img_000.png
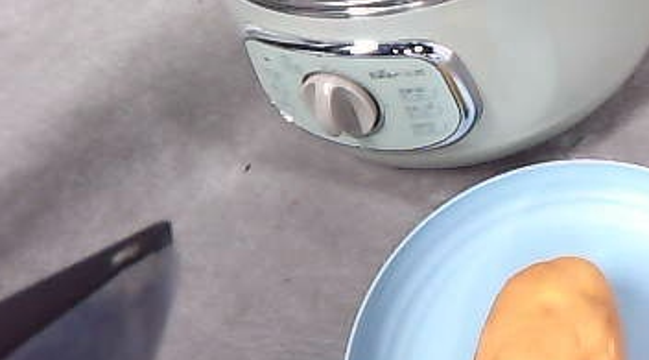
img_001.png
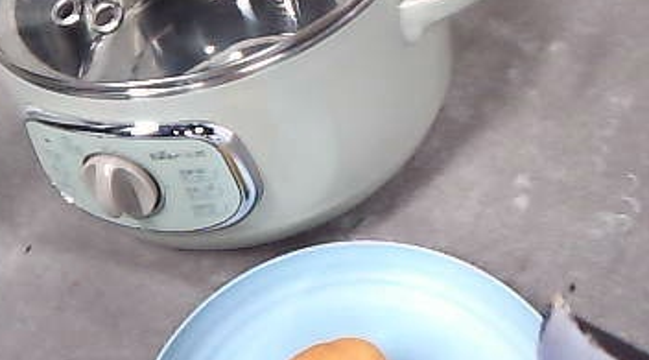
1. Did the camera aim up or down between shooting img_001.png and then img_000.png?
down
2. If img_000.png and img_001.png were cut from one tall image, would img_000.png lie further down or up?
down
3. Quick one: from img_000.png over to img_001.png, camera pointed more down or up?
up
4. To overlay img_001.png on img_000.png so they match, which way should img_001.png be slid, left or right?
right
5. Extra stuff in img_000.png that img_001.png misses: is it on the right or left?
left
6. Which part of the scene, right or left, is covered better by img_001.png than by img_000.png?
right
